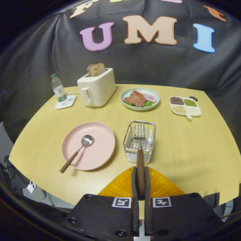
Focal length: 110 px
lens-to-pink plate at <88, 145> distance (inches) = 14.8
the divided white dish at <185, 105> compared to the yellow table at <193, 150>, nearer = yellow table
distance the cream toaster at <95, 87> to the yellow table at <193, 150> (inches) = 19.1
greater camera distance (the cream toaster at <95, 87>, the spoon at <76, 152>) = cream toaster
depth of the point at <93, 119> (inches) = 19.3
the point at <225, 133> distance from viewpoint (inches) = 12.4
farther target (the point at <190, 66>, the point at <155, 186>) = point at <190, 66>
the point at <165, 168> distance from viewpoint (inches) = 10.8
